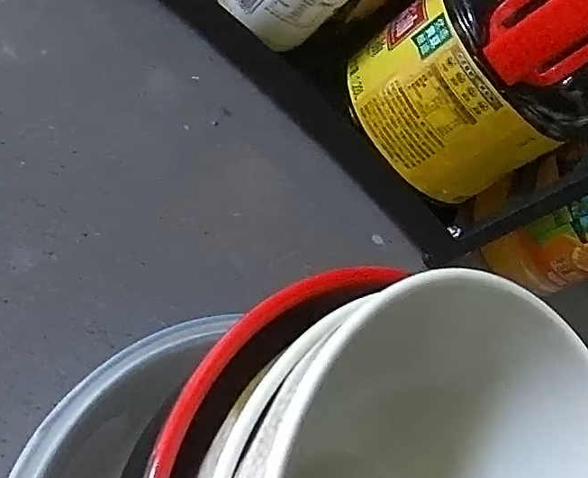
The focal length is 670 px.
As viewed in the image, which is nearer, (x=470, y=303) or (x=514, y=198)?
(x=470, y=303)

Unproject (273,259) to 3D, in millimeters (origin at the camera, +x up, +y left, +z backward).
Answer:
(-9, 9, -301)

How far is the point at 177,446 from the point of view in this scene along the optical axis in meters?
0.13

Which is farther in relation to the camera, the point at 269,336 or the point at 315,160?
the point at 315,160

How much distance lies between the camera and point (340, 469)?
0.20 metres

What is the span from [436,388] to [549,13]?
6.45 inches

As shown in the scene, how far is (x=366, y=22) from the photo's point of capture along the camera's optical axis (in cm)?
34.2

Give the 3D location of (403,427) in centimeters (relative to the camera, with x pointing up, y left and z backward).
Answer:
(-5.8, -3.6, -20.5)

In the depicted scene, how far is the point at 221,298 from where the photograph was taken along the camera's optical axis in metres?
0.28

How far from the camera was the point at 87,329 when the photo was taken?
0.24 metres

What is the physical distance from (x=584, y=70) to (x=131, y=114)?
204mm

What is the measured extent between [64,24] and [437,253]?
220mm

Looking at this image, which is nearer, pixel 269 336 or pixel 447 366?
pixel 269 336

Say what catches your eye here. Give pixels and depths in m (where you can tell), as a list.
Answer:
- grey-white plate (50, 447): 0.171 m
- soy sauce jug (501, 96): 0.284 m
- white bowl (456, 447): 0.205 m
- red-rimmed black bowl (239, 348)

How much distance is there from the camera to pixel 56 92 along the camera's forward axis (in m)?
0.27

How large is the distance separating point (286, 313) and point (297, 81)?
0.637ft

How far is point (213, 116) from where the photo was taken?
1.030 feet

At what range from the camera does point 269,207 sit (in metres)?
0.31
